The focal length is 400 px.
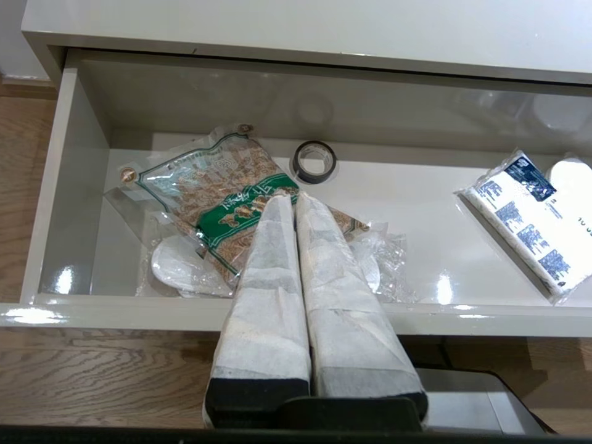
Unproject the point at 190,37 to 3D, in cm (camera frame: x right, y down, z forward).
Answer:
(-11.1, -19.5, 41.6)

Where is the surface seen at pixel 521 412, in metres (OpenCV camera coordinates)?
(0.386, 0.329, 0.720)

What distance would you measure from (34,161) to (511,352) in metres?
1.287

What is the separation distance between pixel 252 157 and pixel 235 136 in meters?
0.053

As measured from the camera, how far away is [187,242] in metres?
0.526

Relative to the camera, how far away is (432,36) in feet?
1.544

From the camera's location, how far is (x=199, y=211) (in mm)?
515

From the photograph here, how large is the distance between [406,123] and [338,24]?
7.80 inches

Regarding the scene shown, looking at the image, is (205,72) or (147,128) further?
(147,128)

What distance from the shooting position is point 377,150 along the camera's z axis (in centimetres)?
66.2

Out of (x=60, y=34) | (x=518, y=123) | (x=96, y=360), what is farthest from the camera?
(x=96, y=360)

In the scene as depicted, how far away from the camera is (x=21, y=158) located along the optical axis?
963mm

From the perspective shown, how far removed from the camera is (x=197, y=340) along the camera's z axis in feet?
2.931

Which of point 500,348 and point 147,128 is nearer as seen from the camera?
point 147,128

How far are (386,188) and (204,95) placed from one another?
0.312m

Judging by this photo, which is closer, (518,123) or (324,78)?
(324,78)

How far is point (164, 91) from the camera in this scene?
50.1 centimetres

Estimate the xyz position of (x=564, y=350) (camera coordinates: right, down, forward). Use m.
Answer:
(0.661, 0.319, 1.048)

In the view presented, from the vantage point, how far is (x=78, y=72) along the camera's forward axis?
441 millimetres

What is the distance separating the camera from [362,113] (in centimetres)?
56.9

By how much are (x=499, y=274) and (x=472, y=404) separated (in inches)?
9.69

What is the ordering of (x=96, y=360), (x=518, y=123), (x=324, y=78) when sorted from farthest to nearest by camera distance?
(x=96, y=360) → (x=518, y=123) → (x=324, y=78)

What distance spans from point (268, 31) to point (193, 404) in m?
0.765
